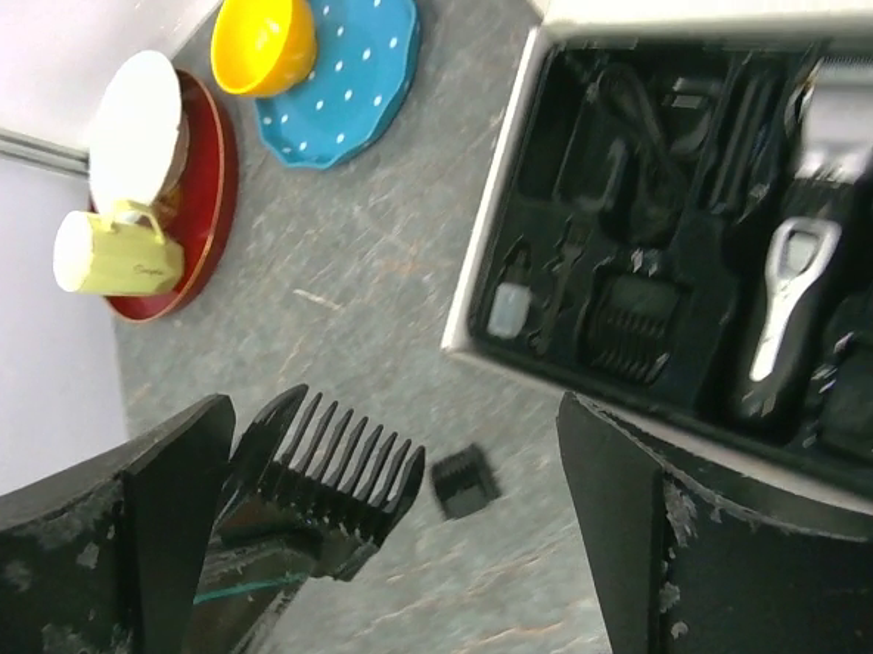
Question: Judging by the photo, is the small black comb attachment seen at <295, 483> more to the left or more to the right than the box seen at <757, 19>?
Answer: left

Question: In the image, should the black-and-silver clipper seen at <829, 193> move up or down to reach the box seen at <757, 19>?
Answer: up

Question: In terms of horizontal position, does the gripper sit left of the black-and-silver clipper seen at <829, 193>? Answer yes or no.
Answer: Yes.

Question: The black-and-silver clipper seen at <829, 193> is where the small black comb attachment seen at <295, 483> needs to go. Does it have to move closer to the camera or farther from the camera?
Answer: farther

Question: In the image, to move the small black comb attachment seen at <295, 483> to the box seen at <757, 19>, is the direction down or up?
Answer: up

